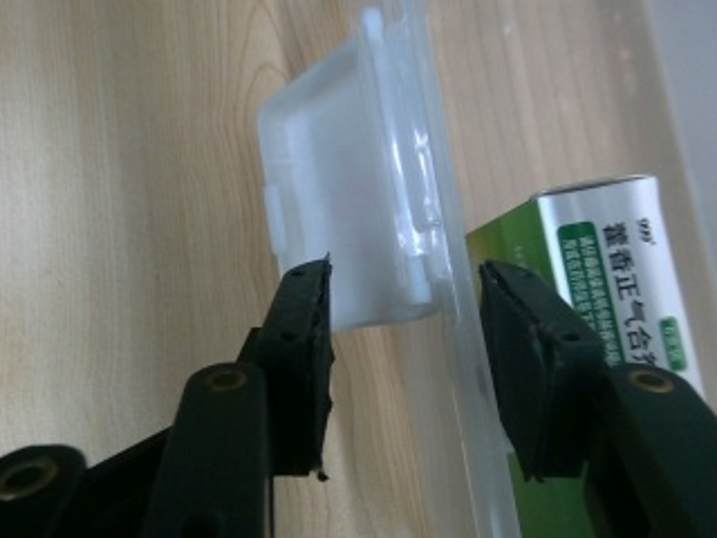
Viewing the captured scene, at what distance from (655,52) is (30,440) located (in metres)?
0.30

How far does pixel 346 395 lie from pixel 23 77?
0.18 metres

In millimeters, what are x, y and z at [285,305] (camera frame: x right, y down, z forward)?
(-12, 6, 83)

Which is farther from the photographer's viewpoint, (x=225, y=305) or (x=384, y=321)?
(x=225, y=305)

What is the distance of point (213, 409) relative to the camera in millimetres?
63

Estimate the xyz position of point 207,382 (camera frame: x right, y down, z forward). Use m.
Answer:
(-0.021, 0.016, 0.068)

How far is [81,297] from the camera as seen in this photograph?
0.18m

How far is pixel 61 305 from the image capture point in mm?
181

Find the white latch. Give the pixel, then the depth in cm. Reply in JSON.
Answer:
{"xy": [350, 211], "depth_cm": 11.7}

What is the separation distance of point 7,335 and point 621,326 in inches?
7.84

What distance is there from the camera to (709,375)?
0.20m

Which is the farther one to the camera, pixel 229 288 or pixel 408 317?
pixel 229 288

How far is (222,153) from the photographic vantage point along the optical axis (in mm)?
193

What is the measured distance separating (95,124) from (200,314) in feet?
0.28

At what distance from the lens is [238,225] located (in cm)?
19.1

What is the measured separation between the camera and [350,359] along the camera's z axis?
0.19 metres

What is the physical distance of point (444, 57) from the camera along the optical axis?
0.21m
